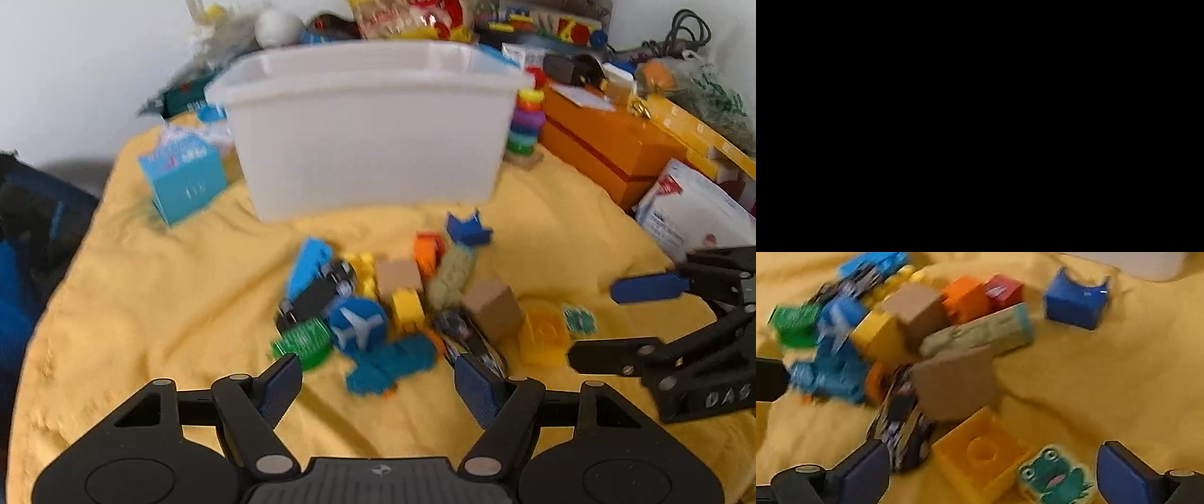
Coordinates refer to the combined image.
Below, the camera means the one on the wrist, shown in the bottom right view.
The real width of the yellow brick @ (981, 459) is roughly 3.7 cm.
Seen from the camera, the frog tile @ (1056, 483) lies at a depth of 18.7 cm.
